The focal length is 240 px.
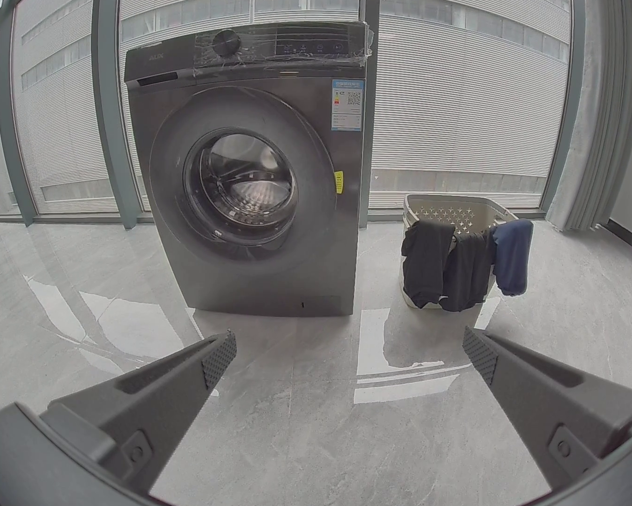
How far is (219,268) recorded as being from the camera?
70.4cm

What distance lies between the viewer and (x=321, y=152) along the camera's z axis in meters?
0.491

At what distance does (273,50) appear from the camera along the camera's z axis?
37.8 cm

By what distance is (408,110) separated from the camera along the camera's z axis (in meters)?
1.089

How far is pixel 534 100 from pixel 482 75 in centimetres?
45.3

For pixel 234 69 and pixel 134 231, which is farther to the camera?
pixel 134 231

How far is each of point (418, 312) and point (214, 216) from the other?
0.729 meters

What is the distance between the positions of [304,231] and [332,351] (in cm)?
38.1

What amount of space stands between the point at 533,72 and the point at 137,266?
2.496 metres

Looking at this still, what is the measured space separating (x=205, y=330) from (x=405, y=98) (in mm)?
1383

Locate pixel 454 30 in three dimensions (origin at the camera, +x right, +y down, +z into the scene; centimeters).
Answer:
(71.0, -114.8, 80.5)

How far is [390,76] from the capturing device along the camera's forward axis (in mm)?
991

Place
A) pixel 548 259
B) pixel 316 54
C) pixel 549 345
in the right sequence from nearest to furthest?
pixel 316 54, pixel 549 345, pixel 548 259

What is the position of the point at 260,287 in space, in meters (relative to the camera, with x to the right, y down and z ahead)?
(-0.171, 0.109, 0.749)

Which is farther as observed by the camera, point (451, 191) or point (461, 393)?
point (451, 191)

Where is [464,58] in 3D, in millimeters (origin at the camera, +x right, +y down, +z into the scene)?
(790, -1029, 887)

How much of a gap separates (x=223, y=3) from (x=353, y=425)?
1724mm

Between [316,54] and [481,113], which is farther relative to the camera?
[481,113]

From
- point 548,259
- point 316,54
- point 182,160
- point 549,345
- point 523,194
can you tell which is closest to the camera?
point 316,54

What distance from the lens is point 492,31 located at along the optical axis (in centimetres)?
76.4

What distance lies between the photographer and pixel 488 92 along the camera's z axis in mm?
977

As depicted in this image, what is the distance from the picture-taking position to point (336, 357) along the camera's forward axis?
2.295 ft

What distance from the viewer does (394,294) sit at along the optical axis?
35.20 inches
